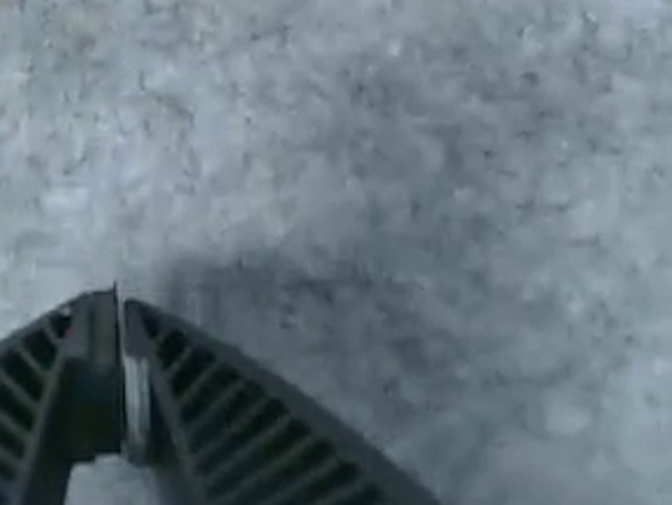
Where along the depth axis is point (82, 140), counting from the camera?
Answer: It's 18.2 cm away.
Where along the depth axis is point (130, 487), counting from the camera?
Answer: It's 16.3 cm away.
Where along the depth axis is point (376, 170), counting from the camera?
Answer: It's 18.5 cm away.
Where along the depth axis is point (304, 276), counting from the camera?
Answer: It's 17.7 cm away.
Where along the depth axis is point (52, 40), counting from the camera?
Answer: It's 18.8 cm away.
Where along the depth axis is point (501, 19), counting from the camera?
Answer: It's 19.8 cm away.
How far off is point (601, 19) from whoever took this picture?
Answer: I'd say 19.9 cm.
